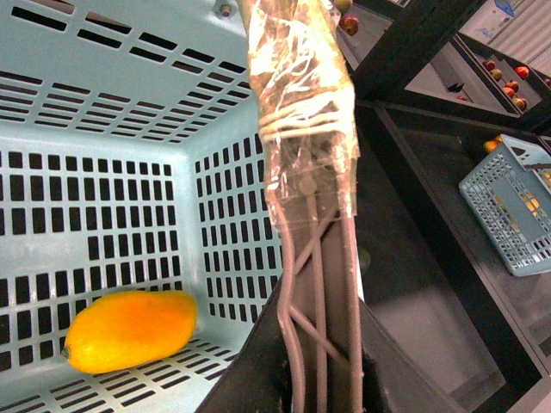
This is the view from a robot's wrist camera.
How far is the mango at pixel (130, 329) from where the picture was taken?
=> ~271 millimetres
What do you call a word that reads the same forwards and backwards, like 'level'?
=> A word that reads the same in both directions is called a palindrome.
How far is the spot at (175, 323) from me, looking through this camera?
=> ~294 millimetres
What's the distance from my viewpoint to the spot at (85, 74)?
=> ~218 millimetres
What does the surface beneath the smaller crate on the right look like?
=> A dark, flat surface
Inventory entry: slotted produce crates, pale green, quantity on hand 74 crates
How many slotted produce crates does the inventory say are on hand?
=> 74 crates
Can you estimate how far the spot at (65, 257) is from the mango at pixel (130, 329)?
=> ~87 millimetres
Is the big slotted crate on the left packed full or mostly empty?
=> It is mostly empty, with just one yellow item visible inside.
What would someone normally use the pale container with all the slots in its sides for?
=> It is normally used for holding, storing or carrying things such as produce.
